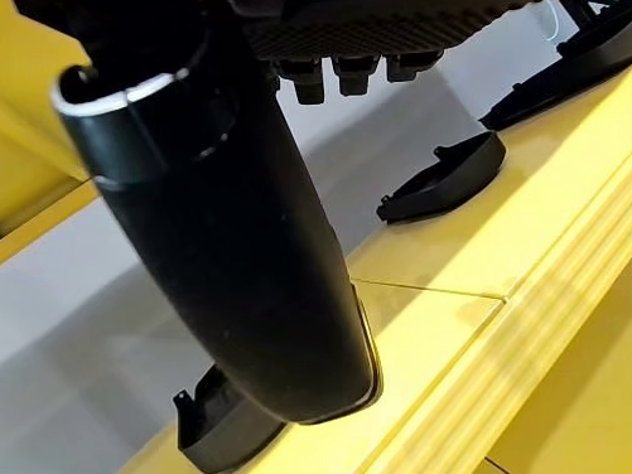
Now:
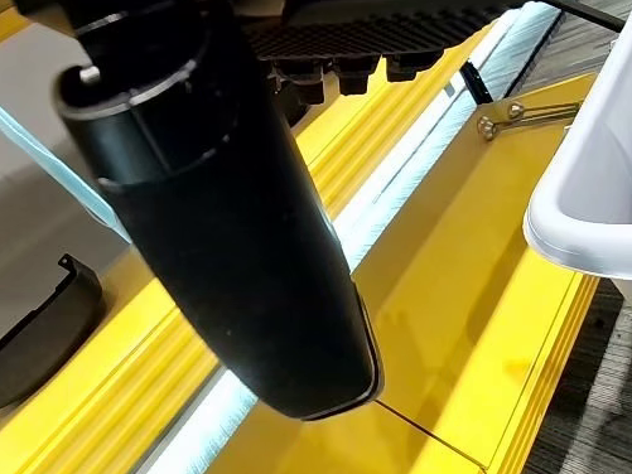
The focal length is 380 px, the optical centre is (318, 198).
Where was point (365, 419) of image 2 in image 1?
out of view
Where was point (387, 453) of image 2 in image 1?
out of view
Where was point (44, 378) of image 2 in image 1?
[265, 442]
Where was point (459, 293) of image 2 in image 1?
out of view
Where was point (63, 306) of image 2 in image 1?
hidden
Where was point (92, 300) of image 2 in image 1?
hidden
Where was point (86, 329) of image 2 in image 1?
hidden
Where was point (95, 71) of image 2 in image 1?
on the gripper
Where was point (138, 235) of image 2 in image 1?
on the gripper
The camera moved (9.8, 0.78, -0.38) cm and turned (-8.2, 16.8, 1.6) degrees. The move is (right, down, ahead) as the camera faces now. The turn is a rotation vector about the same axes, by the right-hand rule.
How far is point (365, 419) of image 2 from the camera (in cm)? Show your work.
In image 1: out of view, so can't triangulate
Estimated depth ≈ 58.1 cm
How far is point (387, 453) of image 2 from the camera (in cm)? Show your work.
In image 1: out of view, so can't triangulate
Estimated depth ≈ 52.2 cm
